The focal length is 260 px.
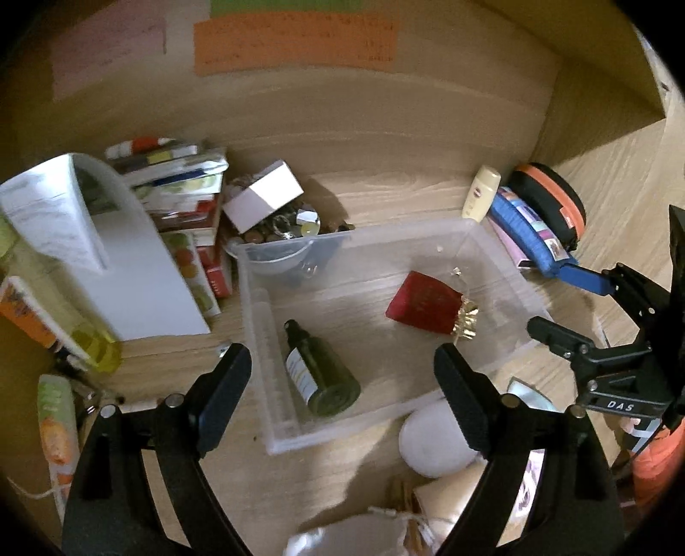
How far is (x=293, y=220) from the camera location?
0.264 m

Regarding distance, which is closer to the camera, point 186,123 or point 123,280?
point 123,280

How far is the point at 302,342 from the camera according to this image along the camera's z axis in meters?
0.197

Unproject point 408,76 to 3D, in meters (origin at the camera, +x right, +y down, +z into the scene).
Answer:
(0.075, -0.230, 0.232)

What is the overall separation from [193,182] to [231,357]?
14.2 centimetres

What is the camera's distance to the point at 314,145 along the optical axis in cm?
27.3

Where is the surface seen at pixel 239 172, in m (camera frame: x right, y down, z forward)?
(-0.116, -0.117, 0.264)

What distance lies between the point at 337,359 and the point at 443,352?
10.3 centimetres

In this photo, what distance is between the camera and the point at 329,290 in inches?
11.24

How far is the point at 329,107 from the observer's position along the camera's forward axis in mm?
243

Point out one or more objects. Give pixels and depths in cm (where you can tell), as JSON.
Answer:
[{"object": "white box", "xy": [261, 201], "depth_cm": 22.7}, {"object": "clear plastic bin", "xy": [492, 240]}, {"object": "white jar", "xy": [433, 441], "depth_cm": 15.9}, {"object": "white drawstring bag", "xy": [355, 535]}, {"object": "dark green bottle", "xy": [319, 372], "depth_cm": 17.3}]

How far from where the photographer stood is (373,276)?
0.300m

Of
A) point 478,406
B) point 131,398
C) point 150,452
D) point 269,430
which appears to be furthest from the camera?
point 131,398

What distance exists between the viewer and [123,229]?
12.7 centimetres

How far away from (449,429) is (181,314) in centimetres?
24.8

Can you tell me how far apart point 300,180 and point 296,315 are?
160 millimetres

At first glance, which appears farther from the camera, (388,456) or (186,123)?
(186,123)

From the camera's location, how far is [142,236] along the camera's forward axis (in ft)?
0.449
